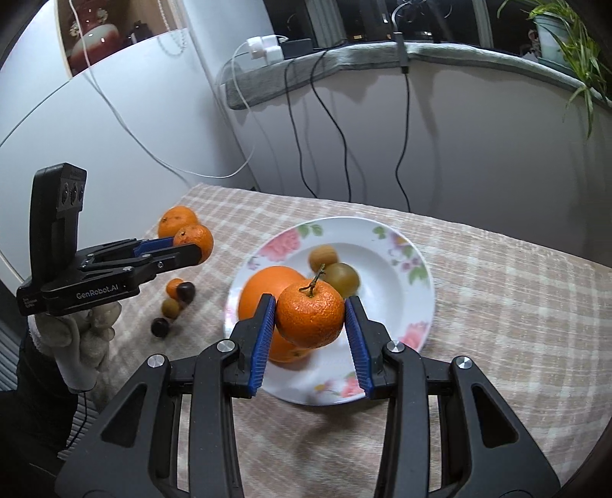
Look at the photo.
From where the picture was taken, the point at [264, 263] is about 237 mm away.
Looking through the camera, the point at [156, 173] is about 424 mm away.
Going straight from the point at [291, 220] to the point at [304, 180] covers 288 mm.
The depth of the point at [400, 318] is 167 mm.
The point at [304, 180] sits 575 mm from the camera.
